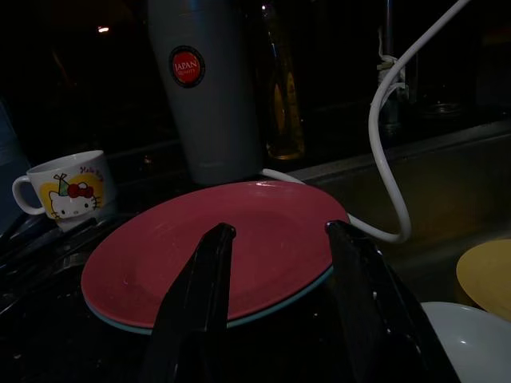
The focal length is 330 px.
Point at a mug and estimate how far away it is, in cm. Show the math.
Pixel: (73, 185)
Edges: (20, 208), (111, 177)
Size in the image = √((111 - 20)² + (208 - 177)²) = 96 px
Actual size ≈ 11.3 cm
Depth = focal length × actual size / size in the image = 330 × 11.3 / 96 = 38.8 cm
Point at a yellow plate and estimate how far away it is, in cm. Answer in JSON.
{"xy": [483, 269], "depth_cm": 49.5}
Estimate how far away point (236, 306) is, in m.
0.19
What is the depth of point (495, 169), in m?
0.54
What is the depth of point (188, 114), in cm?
42.0
